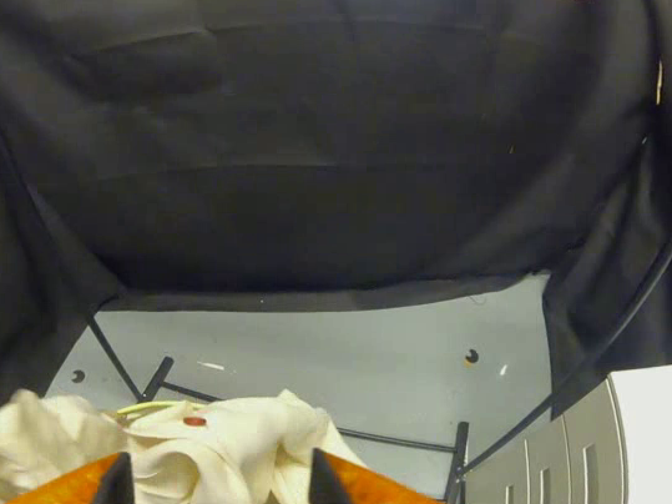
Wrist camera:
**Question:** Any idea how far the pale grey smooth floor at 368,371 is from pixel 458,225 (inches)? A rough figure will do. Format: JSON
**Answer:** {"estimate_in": 22}

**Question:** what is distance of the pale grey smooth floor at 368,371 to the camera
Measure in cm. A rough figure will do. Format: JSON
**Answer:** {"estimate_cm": 116}

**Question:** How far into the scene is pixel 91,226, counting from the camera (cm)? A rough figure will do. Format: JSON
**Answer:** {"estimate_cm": 102}

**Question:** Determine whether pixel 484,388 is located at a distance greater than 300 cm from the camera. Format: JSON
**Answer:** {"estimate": false}

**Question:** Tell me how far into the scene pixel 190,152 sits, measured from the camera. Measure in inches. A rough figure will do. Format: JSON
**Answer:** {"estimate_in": 36}

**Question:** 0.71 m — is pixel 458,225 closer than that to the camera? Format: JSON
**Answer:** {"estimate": false}

